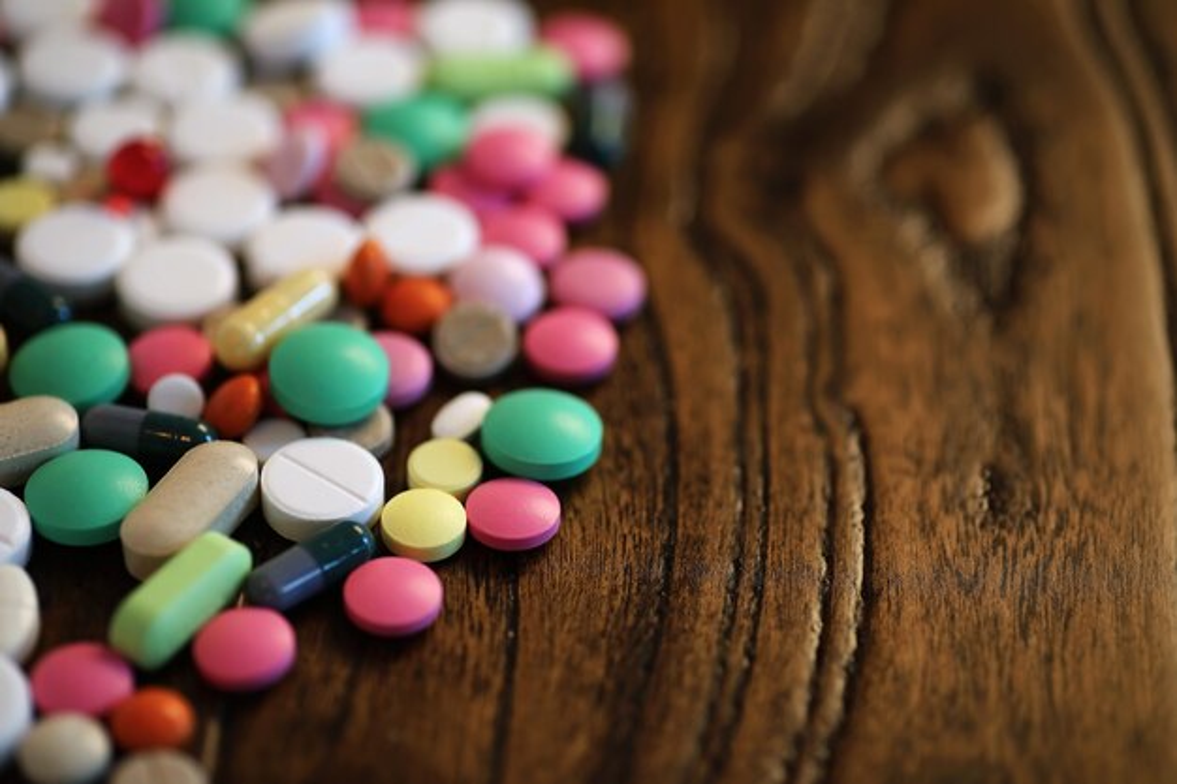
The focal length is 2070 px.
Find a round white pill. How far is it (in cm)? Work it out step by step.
Location: (320, 487)
Edge pixels: (262, 499), (382, 474)
Apparent size = √((382 - 262)² + (499 - 474)²) = 123 px
Real size ≈ 1.2 cm
Distance = focal length × real size / apparent size = 2070 × 1.2 / 123 = 20.2 cm
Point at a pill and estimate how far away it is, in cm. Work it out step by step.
Location: (179, 600)
Edge pixels: (123, 653), (241, 544)
Apparent size = √((241 - 123)² + (653 - 544)²) = 161 px
Real size ≈ 1.4 cm
Distance = focal length × real size / apparent size = 2070 × 1.4 / 161 = 18.0 cm
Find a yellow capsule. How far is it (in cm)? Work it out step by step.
Location: (273, 318)
Edge pixels: (217, 358), (333, 279)
Apparent size = √((333 - 217)² + (358 - 279)²) = 140 px
Real size ≈ 1.4 cm
Distance = focal length × real size / apparent size = 2070 × 1.4 / 140 = 20.7 cm
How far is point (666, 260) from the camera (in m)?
0.23
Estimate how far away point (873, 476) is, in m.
0.21
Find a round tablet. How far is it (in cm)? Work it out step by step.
Location: (542, 435)
Edge pixels: (482, 431), (602, 439)
Apparent size = √((602 - 482)² + (439 - 431)²) = 120 px
Real size ≈ 1.2 cm
Distance = focal length × real size / apparent size = 2070 × 1.2 / 120 = 20.7 cm
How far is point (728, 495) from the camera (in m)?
0.20
